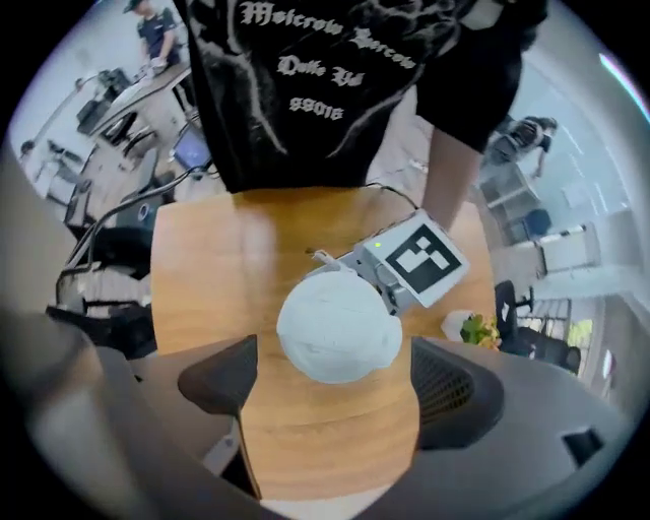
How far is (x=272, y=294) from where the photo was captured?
0.935 ft

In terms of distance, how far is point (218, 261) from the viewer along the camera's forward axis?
0.28m

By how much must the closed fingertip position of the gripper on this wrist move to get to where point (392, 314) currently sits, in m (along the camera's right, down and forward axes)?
(0.093, 0.016, 0.085)

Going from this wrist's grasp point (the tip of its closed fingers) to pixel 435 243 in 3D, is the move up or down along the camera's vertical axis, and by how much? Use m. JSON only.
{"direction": "up", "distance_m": 0.070}

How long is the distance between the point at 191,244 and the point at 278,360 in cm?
31.1

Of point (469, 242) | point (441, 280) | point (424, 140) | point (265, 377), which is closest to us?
point (441, 280)

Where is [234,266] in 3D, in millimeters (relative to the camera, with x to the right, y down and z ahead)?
(-190, 9, 282)

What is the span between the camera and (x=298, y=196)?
1.075 ft

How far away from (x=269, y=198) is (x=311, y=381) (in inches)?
15.73

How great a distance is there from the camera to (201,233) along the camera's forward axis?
0.28 metres

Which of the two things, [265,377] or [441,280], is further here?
[265,377]

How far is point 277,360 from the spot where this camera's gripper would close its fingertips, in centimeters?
23.0

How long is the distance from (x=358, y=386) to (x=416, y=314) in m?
0.21

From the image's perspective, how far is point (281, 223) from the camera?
0.31m

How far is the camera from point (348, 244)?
0.32 m

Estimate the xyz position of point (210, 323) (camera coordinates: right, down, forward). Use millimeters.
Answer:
(-240, 125, 256)

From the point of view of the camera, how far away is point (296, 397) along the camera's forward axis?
25.4cm

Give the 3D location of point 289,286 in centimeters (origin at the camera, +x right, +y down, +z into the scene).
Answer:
(-7.5, 4.8, 29.1)

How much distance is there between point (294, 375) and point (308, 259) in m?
0.24

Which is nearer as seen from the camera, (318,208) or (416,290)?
(416,290)

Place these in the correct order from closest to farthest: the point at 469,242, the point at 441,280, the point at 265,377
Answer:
the point at 441,280
the point at 265,377
the point at 469,242

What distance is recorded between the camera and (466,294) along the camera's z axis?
35.2cm

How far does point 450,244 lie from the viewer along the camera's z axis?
11.7 centimetres

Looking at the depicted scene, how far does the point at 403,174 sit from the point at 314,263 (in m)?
1.70

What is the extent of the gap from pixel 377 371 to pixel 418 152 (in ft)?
7.63

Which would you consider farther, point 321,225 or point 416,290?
point 321,225

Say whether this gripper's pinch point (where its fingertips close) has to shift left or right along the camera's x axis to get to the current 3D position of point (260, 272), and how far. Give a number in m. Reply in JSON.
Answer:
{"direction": "left", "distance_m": 0.127}
